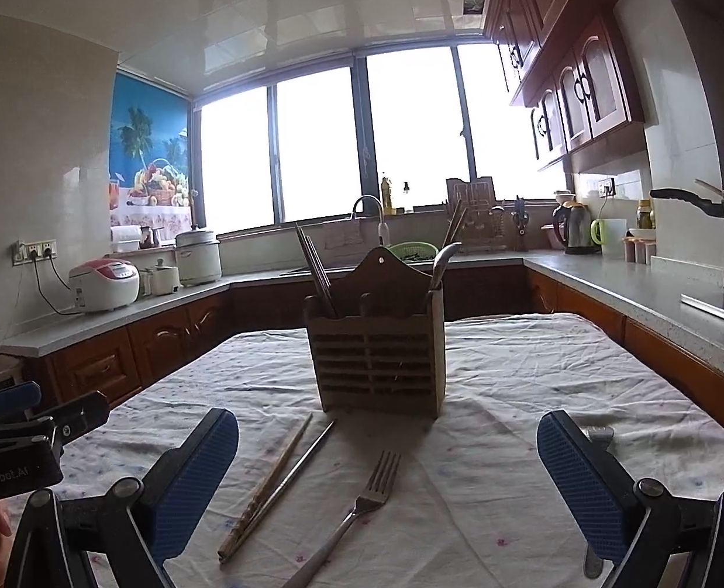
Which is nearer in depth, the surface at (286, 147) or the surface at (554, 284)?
The surface at (554, 284) is nearer the lens.
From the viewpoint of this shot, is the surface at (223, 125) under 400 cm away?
Yes.
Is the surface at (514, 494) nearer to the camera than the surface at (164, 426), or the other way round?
That's the surface at (514, 494).
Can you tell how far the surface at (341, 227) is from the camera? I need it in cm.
I'd say 214.6 cm.
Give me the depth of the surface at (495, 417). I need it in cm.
Approximately 34.2 cm.
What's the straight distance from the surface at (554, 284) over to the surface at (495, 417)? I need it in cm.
Just about 84.0 cm.
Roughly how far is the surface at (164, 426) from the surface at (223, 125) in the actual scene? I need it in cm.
About 263.3 cm.
